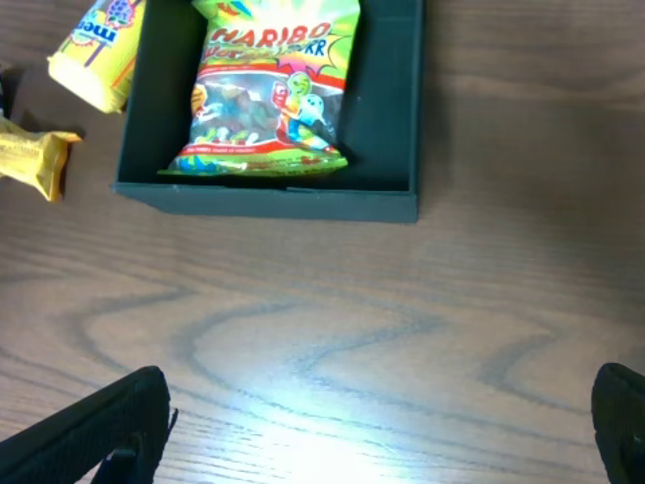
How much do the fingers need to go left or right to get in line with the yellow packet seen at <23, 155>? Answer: left 283 millimeters
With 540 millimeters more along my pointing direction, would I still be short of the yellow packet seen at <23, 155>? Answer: no
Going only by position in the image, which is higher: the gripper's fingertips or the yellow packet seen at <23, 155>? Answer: the yellow packet seen at <23, 155>
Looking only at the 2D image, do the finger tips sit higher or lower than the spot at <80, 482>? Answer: higher
